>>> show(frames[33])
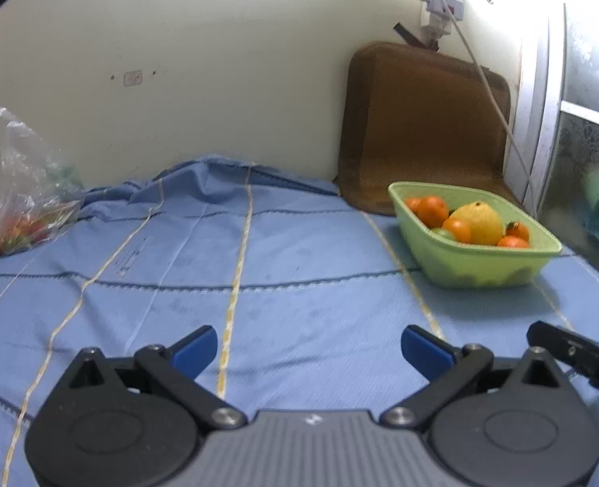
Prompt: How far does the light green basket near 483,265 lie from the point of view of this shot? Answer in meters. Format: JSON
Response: {"value_m": 0.221}

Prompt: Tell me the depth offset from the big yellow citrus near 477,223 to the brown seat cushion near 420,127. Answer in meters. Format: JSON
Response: {"value_m": 0.204}

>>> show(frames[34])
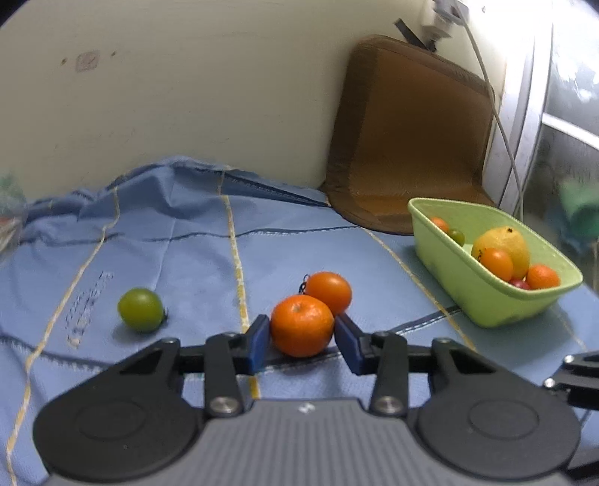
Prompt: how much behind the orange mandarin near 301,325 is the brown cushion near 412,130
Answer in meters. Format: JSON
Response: {"value_m": 0.249}

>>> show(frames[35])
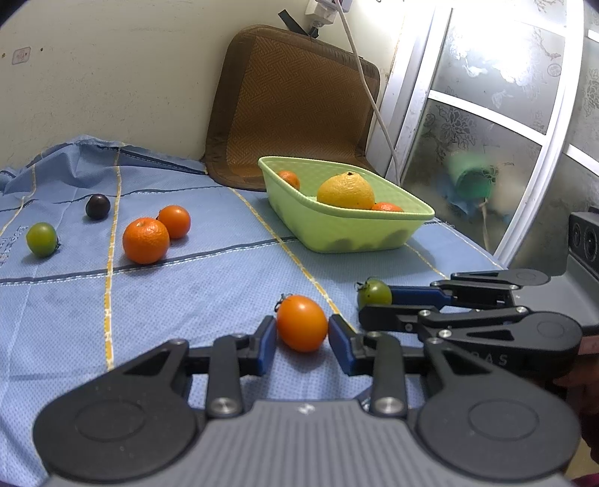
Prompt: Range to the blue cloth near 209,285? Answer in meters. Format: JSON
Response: {"value_m": 0.196}

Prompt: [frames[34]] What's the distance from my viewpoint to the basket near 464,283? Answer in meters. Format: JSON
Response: {"value_m": 0.201}

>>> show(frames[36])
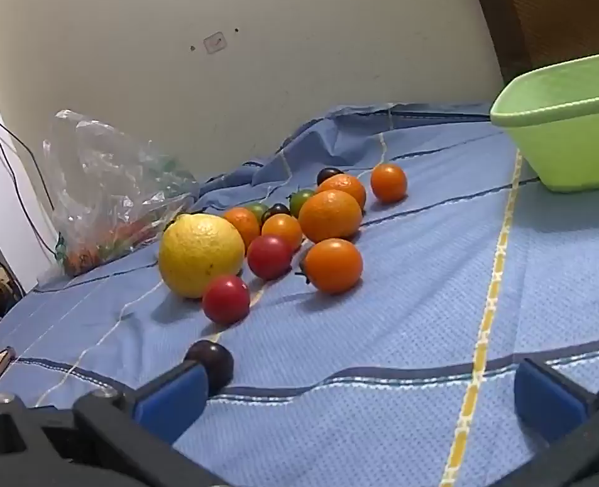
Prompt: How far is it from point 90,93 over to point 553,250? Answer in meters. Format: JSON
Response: {"value_m": 0.786}

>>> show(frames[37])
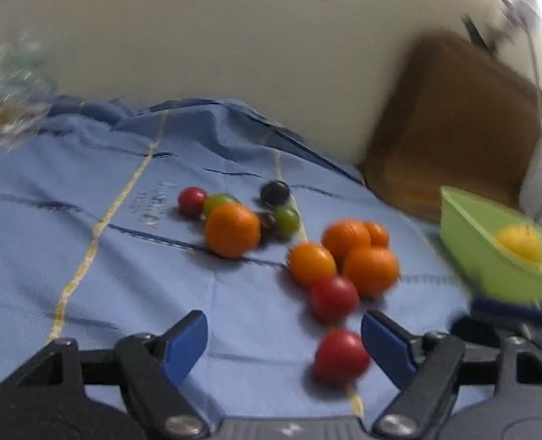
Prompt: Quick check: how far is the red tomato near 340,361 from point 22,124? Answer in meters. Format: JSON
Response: {"value_m": 0.399}

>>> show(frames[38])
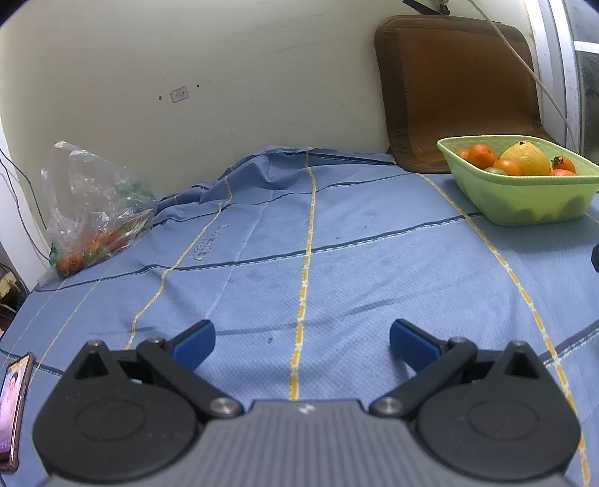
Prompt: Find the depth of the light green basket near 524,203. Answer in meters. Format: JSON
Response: {"value_m": 0.184}

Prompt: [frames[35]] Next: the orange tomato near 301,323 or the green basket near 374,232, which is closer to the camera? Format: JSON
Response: {"value": "orange tomato"}

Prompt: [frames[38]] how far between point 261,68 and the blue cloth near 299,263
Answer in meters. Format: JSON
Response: {"value_m": 0.370}

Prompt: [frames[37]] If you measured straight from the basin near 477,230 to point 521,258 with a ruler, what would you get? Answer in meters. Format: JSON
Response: {"value_m": 0.078}

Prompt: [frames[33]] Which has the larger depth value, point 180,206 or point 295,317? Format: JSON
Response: {"value": "point 180,206"}

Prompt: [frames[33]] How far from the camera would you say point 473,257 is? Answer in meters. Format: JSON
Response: {"value_m": 0.215}

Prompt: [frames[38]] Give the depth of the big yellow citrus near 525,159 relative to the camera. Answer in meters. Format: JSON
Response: {"value_m": 0.207}

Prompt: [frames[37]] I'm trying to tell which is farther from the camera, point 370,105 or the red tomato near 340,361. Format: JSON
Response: {"value": "point 370,105"}

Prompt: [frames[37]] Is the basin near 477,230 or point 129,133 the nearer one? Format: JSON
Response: {"value": "basin near 477,230"}

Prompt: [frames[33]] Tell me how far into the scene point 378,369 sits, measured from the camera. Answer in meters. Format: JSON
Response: {"value_m": 0.177}

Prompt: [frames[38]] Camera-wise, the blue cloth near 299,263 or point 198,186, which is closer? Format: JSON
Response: {"value": "blue cloth near 299,263"}

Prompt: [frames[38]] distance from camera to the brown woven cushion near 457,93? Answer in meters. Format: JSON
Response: {"value_m": 0.393}

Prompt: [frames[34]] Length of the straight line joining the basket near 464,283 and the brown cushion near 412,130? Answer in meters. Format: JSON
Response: {"value_m": 0.307}

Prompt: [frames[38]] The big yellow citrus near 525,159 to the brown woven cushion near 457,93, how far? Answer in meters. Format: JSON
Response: {"value_m": 0.279}

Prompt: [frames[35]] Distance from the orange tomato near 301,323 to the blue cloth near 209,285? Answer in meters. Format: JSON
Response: {"value_m": 0.083}

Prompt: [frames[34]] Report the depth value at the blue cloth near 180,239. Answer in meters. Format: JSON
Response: {"value_m": 0.268}

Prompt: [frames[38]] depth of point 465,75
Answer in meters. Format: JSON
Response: {"value_m": 0.369}

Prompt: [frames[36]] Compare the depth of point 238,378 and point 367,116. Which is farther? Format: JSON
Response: {"value": "point 367,116"}

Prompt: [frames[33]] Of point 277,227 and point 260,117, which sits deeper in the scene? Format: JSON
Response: {"value": "point 260,117"}

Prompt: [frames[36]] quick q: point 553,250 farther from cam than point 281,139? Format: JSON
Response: {"value": false}

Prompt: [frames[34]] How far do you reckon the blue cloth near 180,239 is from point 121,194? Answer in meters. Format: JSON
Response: {"value_m": 0.128}

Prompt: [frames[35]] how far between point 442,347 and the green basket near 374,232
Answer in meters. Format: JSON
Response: {"value_m": 0.186}

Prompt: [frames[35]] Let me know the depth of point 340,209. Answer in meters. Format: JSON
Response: {"value_m": 0.225}

